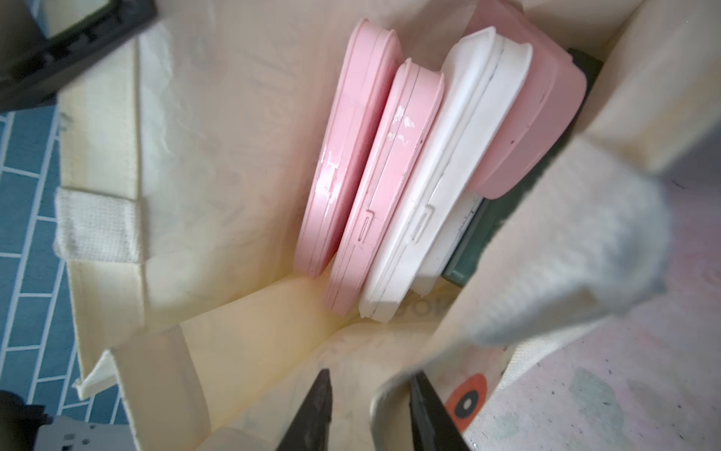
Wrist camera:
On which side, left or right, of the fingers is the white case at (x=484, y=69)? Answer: right
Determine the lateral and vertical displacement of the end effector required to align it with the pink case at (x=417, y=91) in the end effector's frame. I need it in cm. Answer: right: 2.5cm and up: 9.0cm
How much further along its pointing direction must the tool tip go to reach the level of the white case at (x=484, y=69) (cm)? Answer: approximately 6.8cm
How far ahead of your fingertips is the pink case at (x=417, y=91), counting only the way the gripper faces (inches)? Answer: approximately 2.9in
